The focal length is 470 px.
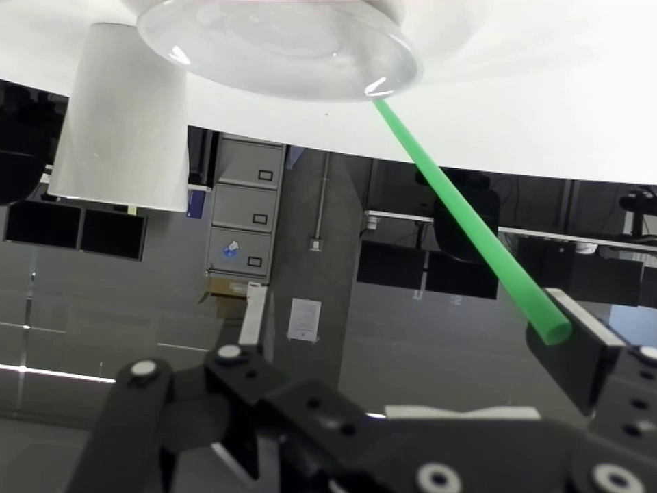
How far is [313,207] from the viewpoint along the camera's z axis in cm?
335.0

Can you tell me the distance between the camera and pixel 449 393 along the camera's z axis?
4.012 m

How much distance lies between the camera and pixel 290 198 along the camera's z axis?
131.78 inches

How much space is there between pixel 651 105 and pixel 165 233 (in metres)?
3.844

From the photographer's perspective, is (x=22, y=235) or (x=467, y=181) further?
(x=22, y=235)

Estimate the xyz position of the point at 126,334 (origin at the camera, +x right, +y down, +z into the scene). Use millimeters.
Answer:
(-1707, 744, 3889)

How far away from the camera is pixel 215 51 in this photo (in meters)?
0.263

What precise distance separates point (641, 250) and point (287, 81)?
3.766 m

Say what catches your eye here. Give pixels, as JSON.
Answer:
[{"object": "straw", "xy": [469, 219]}]

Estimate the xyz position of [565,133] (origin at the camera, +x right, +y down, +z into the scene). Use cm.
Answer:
(19.6, -9.4, 39.7)

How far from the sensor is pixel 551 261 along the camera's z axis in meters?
3.325

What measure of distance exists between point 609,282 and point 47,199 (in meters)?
4.375

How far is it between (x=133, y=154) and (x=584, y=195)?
13.567ft

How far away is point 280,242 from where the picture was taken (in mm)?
3358

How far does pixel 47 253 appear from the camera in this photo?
3807 millimetres

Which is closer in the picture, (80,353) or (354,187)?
(354,187)

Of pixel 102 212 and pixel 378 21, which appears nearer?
pixel 378 21

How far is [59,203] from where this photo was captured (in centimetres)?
353.8
